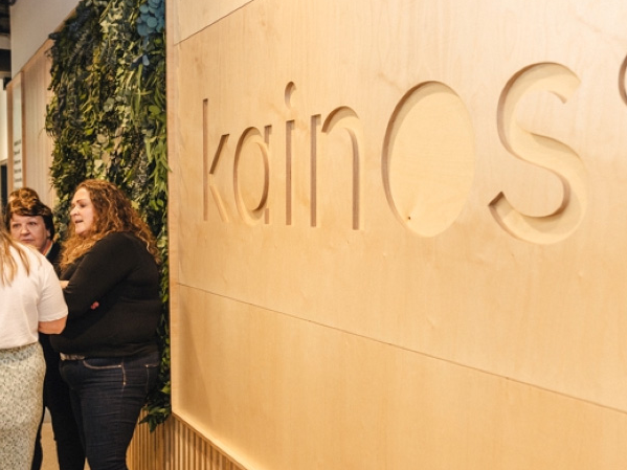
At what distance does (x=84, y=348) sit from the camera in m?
2.65

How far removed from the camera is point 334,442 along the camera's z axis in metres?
1.94

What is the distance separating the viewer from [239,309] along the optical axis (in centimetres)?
244

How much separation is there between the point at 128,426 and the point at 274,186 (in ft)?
3.98

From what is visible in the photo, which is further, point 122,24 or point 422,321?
point 122,24

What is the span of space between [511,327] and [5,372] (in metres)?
1.61

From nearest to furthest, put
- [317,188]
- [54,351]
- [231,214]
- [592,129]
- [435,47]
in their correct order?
1. [592,129]
2. [435,47]
3. [317,188]
4. [231,214]
5. [54,351]

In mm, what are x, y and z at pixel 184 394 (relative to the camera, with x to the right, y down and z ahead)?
(-538, 665, 2937)

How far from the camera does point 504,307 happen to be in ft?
4.57

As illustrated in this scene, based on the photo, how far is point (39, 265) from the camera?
2.31m

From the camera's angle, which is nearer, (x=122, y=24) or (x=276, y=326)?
(x=276, y=326)

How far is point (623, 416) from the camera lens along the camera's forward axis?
119 cm

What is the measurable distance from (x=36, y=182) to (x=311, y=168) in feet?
15.0

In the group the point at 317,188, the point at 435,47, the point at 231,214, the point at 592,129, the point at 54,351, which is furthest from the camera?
the point at 54,351

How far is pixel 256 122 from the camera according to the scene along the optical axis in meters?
2.27

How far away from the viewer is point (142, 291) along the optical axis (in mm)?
2732

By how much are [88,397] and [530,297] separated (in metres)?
1.91

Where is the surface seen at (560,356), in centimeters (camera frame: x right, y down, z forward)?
(43, 21, 128)

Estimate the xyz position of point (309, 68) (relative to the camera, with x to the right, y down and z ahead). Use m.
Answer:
(-0.01, -0.46, 1.99)

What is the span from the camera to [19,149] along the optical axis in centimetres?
674

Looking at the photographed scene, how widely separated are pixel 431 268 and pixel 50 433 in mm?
4107

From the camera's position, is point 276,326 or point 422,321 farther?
point 276,326

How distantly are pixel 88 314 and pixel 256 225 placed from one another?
32.5 inches
